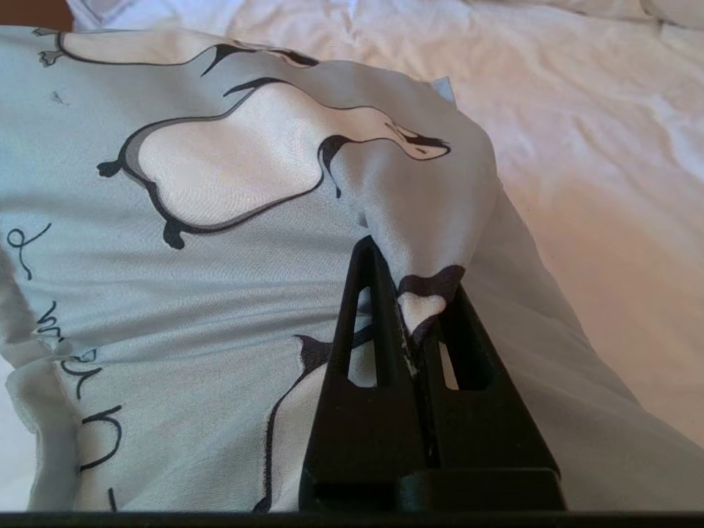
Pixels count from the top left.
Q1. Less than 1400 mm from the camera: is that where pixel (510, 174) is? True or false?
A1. True.

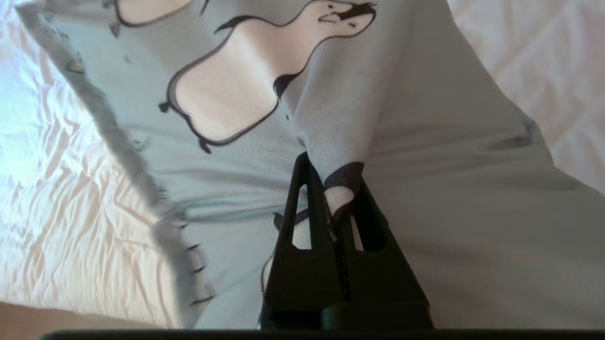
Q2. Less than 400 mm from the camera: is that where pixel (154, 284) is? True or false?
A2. False.

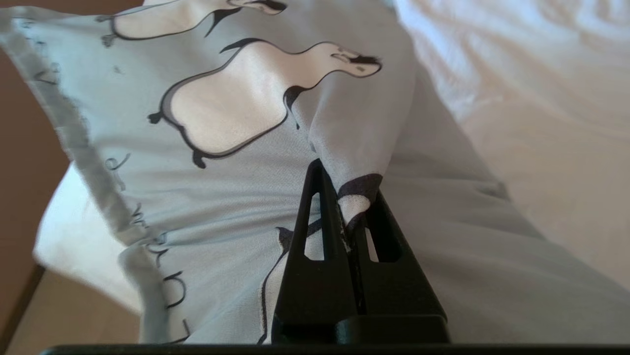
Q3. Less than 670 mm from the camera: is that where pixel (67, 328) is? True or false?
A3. False.

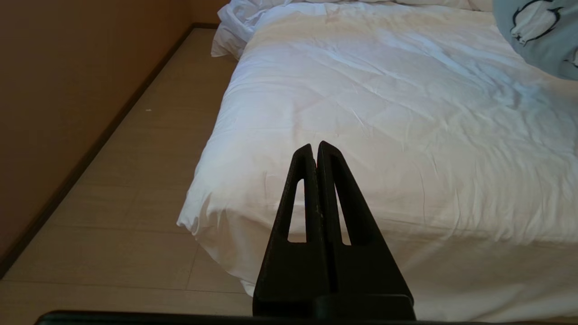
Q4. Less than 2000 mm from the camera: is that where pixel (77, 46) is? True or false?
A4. True.

